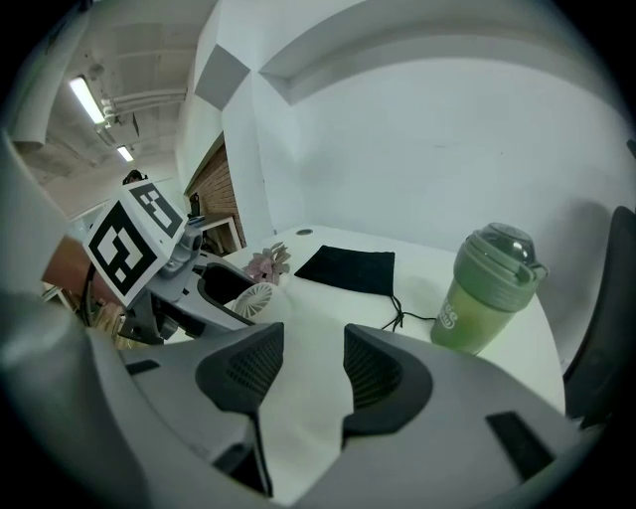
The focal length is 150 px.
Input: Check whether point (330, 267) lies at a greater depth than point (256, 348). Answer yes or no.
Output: Yes.
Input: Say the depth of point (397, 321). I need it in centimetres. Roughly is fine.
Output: 19cm.
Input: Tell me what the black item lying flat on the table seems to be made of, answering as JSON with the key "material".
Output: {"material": "fabric"}
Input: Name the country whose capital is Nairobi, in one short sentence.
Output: Nairobi is the capital of Kenya.
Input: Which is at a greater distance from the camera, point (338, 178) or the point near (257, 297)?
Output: Point (338, 178).
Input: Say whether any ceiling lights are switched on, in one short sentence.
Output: Yes, there are lit ceiling lights at the upper left.
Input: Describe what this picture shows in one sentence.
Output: A gripper with two dark ridged fingers reaches over a white table holding a green bottle, a black drawstring pouch and some pinkish flowers, with another device bearing black-and-white square markers on the left.
